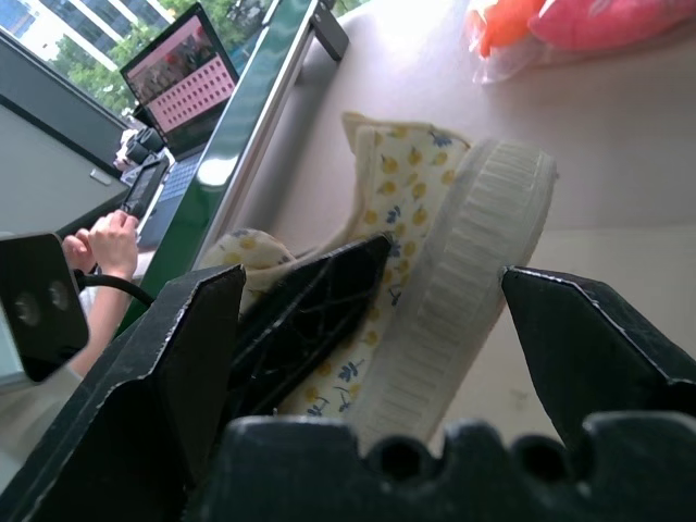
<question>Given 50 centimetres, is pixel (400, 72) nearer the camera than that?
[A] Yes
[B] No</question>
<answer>[A]</answer>
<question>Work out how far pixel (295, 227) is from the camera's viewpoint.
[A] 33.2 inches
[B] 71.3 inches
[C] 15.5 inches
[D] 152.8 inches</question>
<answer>[C]</answer>
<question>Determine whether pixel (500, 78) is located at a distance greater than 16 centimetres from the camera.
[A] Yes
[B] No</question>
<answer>[A]</answer>
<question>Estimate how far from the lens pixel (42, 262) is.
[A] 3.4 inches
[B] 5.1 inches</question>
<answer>[B]</answer>
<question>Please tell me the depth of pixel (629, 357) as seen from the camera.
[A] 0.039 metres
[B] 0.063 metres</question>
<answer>[B]</answer>
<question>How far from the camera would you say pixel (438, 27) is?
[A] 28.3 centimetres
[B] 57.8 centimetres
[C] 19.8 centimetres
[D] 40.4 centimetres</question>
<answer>[D]</answer>
